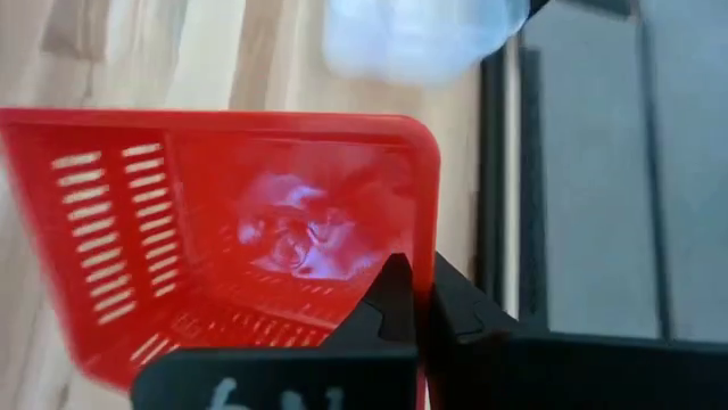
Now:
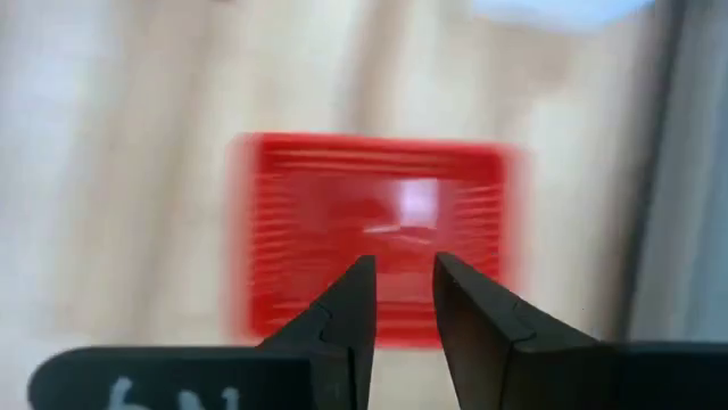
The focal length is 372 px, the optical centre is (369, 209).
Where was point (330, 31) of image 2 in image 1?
[205, 89]
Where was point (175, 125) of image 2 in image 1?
hidden
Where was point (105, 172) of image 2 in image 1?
out of view
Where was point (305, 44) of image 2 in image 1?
[180, 101]
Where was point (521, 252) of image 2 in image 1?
hidden
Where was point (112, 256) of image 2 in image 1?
out of view
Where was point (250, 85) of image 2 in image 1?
hidden
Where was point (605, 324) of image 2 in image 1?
hidden
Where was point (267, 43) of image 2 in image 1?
[140, 100]
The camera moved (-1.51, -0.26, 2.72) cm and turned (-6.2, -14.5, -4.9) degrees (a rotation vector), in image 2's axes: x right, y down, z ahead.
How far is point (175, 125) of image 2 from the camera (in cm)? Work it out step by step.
Same point in image 1: hidden, so can't triangulate
Depth by eye ≈ 26.7 cm
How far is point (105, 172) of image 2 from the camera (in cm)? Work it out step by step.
Same point in image 1: out of view, so can't triangulate
Depth by eye ≈ 26.4 cm
